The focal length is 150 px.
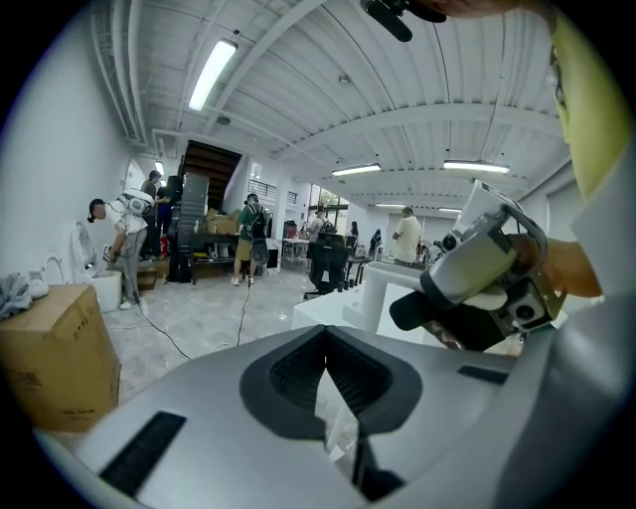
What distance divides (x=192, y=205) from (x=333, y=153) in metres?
3.11

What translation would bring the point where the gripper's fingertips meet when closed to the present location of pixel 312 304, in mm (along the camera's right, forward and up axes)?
(-62, 878, -295)

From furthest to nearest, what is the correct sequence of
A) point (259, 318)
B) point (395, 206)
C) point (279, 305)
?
1. point (395, 206)
2. point (279, 305)
3. point (259, 318)

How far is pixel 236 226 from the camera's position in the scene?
2.72 meters

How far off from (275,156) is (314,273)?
9.807 feet

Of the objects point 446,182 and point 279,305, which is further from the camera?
point 446,182

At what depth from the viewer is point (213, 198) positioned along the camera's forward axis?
11.871 ft

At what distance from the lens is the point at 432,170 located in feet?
8.82

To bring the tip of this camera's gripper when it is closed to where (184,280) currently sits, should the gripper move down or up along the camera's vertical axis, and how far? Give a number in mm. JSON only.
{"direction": "down", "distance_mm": 410}

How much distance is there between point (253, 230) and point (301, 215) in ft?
10.22

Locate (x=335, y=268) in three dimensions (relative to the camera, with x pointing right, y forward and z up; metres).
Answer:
(0.191, 1.903, -0.198)

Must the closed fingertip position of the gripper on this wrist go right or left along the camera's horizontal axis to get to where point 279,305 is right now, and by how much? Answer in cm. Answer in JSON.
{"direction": "left", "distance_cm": 56.3}

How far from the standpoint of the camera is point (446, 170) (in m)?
2.49

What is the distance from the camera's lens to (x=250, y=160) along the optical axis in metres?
2.95

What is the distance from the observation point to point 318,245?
1802 millimetres

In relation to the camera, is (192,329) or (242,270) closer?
(192,329)

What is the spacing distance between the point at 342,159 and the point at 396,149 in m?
1.26

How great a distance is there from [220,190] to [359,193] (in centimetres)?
431.9

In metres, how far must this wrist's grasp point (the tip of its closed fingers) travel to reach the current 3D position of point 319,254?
1.74

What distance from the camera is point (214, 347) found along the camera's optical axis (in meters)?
1.00

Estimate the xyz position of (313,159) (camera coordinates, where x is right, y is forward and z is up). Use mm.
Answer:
(-167, 3269, 2264)

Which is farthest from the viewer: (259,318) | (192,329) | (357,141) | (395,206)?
(395,206)

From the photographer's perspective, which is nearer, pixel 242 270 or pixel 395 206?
pixel 242 270

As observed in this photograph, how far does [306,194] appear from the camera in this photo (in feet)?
16.64

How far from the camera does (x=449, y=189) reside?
329.8cm

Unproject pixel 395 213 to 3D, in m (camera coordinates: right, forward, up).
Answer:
(2.460, 4.580, 1.331)

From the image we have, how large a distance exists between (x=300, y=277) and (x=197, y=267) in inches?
83.54
